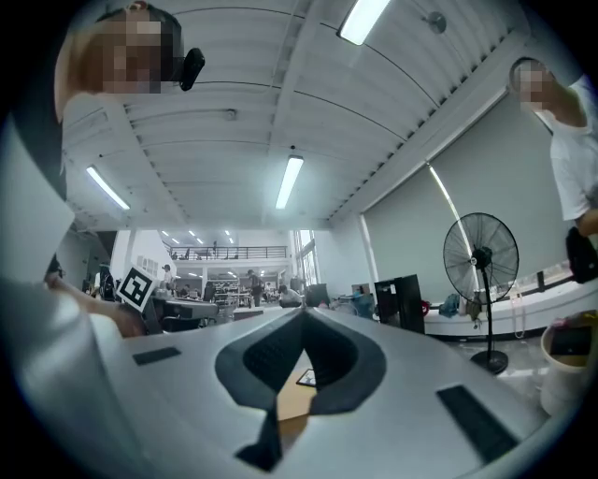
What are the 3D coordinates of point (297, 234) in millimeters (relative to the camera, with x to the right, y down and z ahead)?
(-266, -169, 6621)

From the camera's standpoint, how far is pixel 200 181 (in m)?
2.07

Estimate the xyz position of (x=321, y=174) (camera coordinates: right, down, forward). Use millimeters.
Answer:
(335, -1141, 2397)

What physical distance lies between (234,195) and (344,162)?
2.17 m

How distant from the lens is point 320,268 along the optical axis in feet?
16.13

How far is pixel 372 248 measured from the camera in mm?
2949

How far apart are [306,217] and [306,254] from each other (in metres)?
2.88

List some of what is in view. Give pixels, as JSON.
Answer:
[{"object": "table", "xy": [291, 404]}]

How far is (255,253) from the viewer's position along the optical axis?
6.00m

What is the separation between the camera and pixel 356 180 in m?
2.63

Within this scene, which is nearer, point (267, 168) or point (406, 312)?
point (406, 312)

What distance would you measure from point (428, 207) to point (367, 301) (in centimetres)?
201.1

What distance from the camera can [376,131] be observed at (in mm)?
1591

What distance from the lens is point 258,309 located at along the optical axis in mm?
2682

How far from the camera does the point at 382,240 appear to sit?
8.796 ft

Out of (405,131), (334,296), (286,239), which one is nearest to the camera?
(405,131)

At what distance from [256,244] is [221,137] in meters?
5.03

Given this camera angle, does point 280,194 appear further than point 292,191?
No
